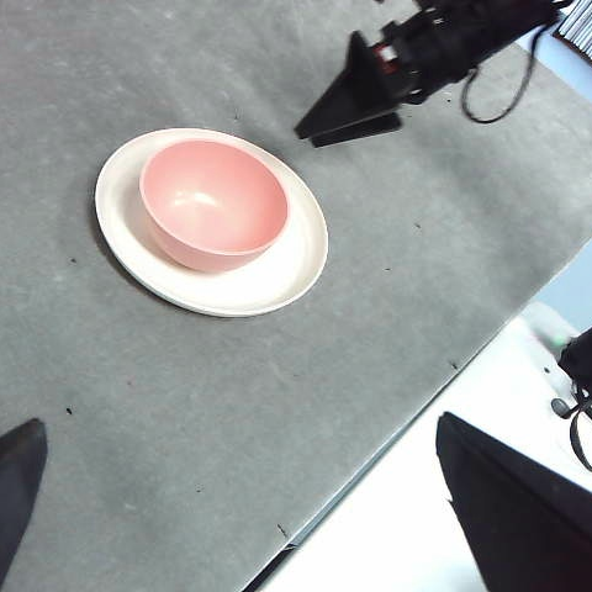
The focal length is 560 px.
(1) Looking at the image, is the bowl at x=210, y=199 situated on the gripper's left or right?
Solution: left
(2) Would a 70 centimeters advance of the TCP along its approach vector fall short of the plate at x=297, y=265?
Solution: no
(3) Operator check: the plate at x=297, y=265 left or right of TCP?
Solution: right
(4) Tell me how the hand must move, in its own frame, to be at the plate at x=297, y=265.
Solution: right by 4.7 centimeters / down by 7.8 centimeters / forward by 37.2 centimeters
